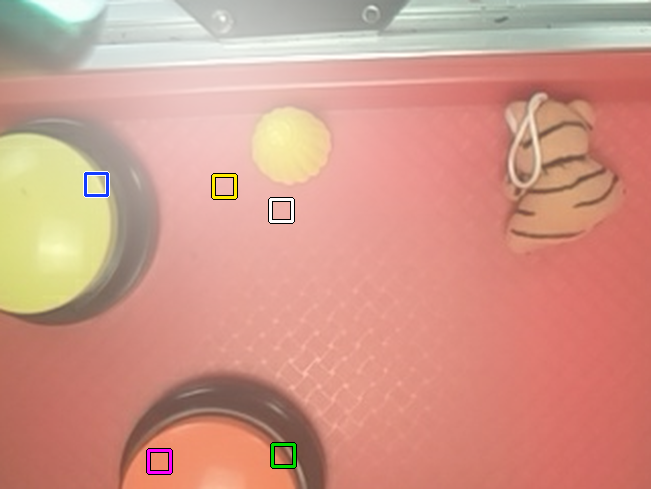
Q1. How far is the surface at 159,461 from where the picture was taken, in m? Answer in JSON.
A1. {"result_m": 0.273}

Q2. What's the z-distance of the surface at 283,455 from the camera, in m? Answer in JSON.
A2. {"result_m": 0.274}

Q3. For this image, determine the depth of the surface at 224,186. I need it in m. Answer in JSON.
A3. {"result_m": 0.296}

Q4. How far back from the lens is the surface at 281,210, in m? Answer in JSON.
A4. {"result_m": 0.295}

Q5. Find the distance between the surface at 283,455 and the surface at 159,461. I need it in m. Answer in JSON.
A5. {"result_m": 0.049}

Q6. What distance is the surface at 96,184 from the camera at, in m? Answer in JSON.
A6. {"result_m": 0.264}

